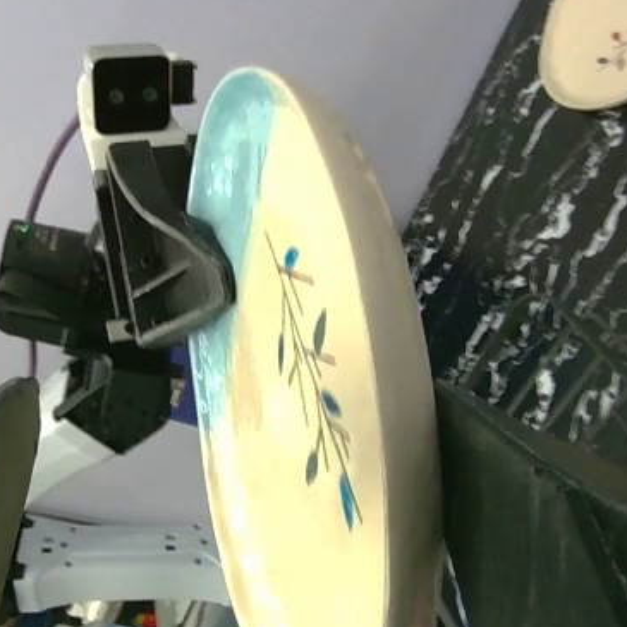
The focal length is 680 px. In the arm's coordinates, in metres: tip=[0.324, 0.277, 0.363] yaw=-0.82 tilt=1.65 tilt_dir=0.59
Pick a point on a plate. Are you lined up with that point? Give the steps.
Plate: pixel (315, 397)
Spot straight below the gripper: (335, 425)
Error right in the picture ≈ -0.008 m
Error up in the picture ≈ 0.016 m
Picture right, in the arm's axes = (cos(yaw), sin(yaw)) = (cos(-0.82), sin(-0.82)) = (0.682, -0.731)
Picture up, in the arm's axes = (-sin(yaw), cos(yaw)) = (0.731, 0.682)
Move = error right × picture right + error up × picture up = -0.008 × (0.682, -0.731) + 0.016 × (0.731, 0.682) = (0.006, 0.017) m
Goal = tip + move = (0.324, 0.277) + (0.006, 0.017) = (0.330, 0.294) m
Distance to move = √(0.006² + 0.017²) = 0.018 m
Lined up (within 0.02 m)? 0.018 < 0.02, so yes
